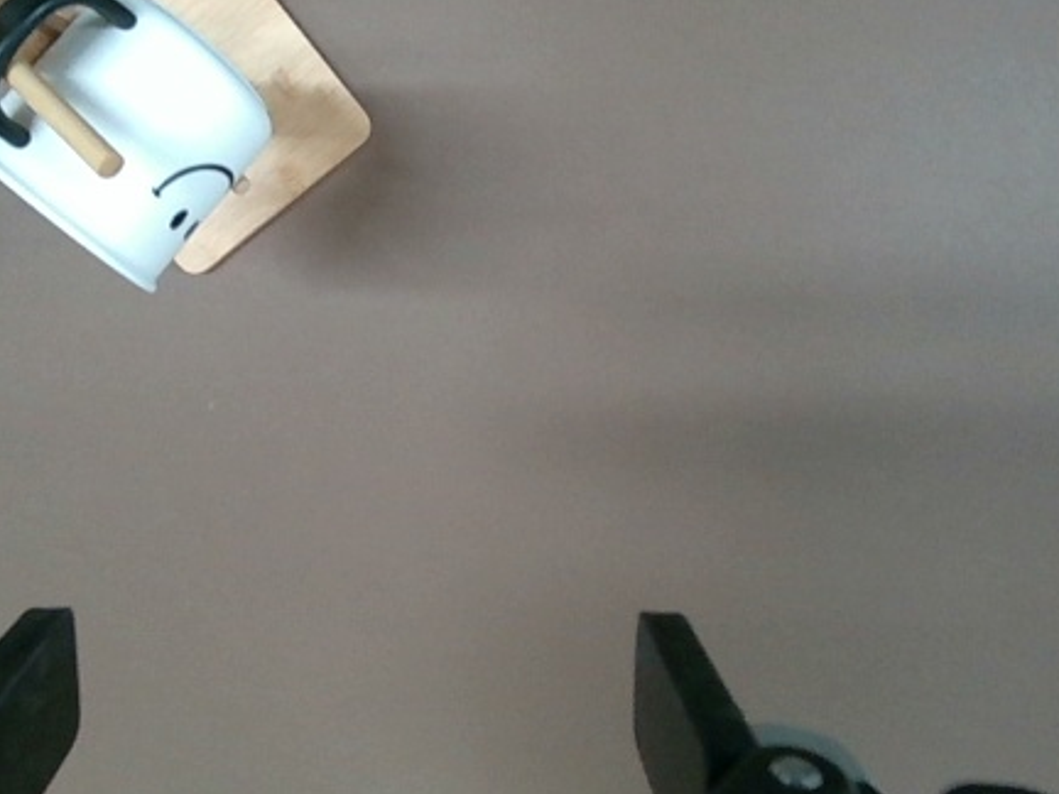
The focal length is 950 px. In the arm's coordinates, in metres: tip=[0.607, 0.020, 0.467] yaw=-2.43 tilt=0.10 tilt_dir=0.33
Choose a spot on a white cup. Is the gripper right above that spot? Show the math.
White cup: pixel (189, 123)
Spot straight below the gripper: (472, 361)
Gap right in the image ≈ -0.091 m
Gap up in the image ≈ 0.121 m
Image right, in the arm's axes = (cos(yaw), sin(yaw)) = (cos(-2.43), sin(-2.43)) = (-0.757, -0.653)
Image up, in the arm's axes = (-sin(yaw), cos(yaw)) = (0.653, -0.757)
Move = gap right × image right + gap up × image up = -0.091 × (-0.757, -0.653) + 0.121 × (0.653, -0.757) = (0.148, -0.032) m
New position = tip + move = (0.607, 0.020) + (0.148, -0.032) = (0.755, -0.012) m
Length of the move = √(0.148² + (-0.032)²) = 0.151 m
Lined up (within 0.02 m)? 0.151 ≥ 0.02, so no
